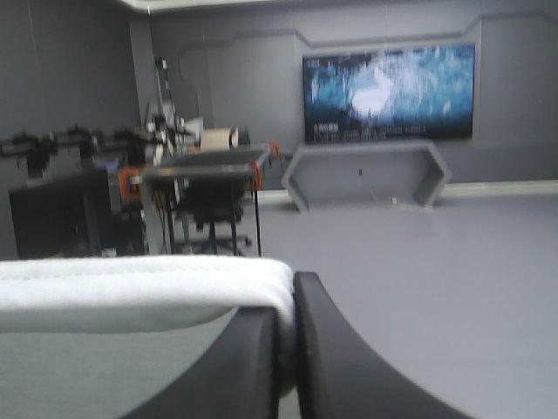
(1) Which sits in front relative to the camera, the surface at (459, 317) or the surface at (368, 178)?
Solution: the surface at (459, 317)
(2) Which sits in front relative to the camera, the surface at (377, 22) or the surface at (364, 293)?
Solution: the surface at (364, 293)
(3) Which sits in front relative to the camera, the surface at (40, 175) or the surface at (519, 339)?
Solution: the surface at (519, 339)
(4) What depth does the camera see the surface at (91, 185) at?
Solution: 2.26 meters
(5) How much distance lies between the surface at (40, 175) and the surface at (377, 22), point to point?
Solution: 3.82 meters
